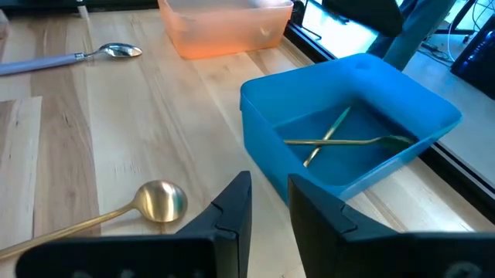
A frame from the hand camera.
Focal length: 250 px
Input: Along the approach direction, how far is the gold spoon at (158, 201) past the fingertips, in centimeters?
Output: 7.3
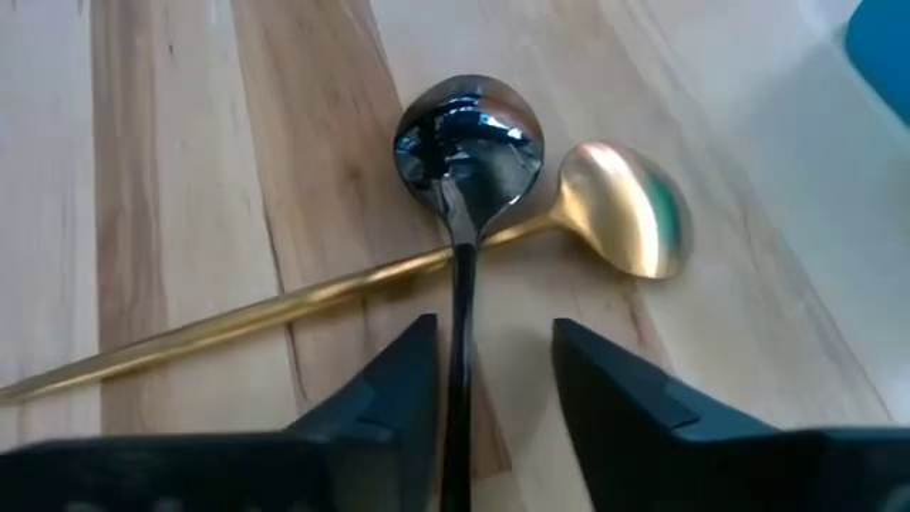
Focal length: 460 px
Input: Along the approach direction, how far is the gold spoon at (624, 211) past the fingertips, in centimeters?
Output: 1.7
